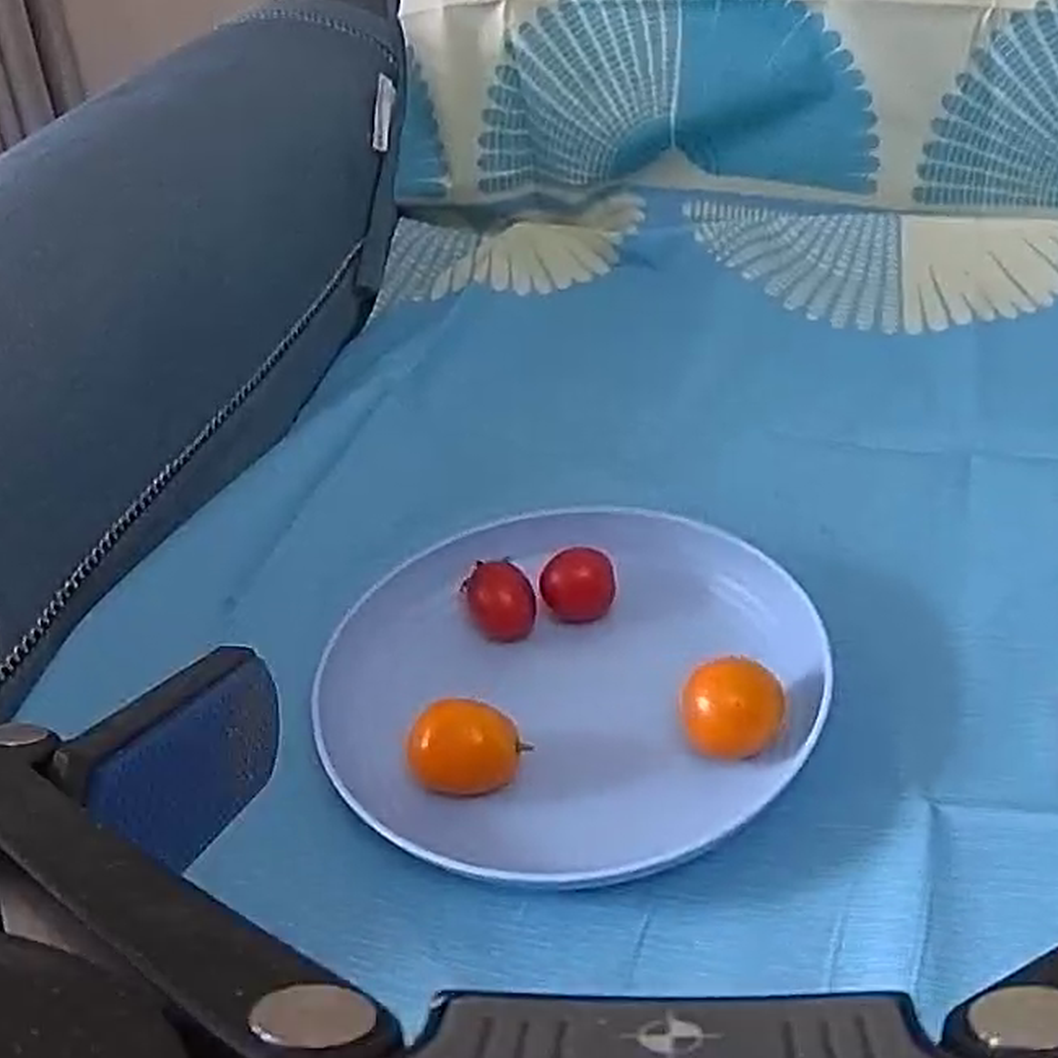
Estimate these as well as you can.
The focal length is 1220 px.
Trimming one side off the image so that the orange fruit seen at 730,700 stays in, which side goes, the left or right? left
For a product photo, which of the plate seen at 611,796 or the orange fruit seen at 730,700 would need the bigger light tent? the plate
If the length of the plate seen at 611,796 is found by multiplying the length of the orange fruit seen at 730,700 by some factor, would a factor bigger than 1 be wrong? no
